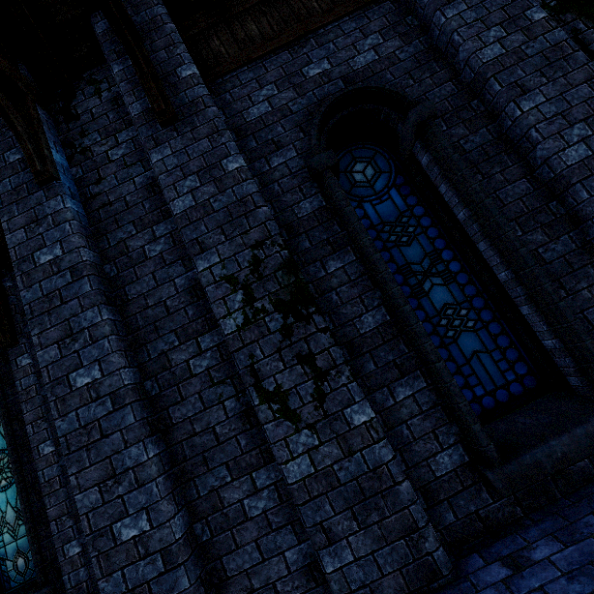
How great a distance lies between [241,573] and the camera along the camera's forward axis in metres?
2.88

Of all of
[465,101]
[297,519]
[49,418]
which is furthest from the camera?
[49,418]

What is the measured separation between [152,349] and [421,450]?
9.78ft

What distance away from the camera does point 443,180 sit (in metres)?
3.53

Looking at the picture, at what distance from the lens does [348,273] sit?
11.2ft

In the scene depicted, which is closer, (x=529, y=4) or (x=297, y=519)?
(x=297, y=519)

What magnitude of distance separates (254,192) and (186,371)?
2109 mm

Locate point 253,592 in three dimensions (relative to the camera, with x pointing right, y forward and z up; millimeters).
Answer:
(-400, 2837, -2750)

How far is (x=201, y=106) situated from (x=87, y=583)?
827cm

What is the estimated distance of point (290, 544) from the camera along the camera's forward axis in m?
2.90

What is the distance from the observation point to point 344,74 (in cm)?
400

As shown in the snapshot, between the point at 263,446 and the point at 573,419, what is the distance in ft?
9.40

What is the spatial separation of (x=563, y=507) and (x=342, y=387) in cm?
212

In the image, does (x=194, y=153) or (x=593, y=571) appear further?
(x=194, y=153)

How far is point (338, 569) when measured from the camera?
2577mm

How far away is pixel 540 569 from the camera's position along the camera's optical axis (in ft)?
7.37

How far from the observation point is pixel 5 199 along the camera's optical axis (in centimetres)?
368

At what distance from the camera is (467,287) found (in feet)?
12.2

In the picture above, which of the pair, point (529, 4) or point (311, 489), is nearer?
point (311, 489)

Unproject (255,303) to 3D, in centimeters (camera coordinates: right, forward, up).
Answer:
(-42, 314, -7)

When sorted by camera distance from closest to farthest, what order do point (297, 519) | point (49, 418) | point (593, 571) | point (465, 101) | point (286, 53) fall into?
point (593, 571)
point (297, 519)
point (465, 101)
point (286, 53)
point (49, 418)

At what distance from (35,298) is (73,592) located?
19.6ft

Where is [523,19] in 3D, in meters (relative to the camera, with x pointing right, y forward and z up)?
(2.58, 3.61, 3.15)
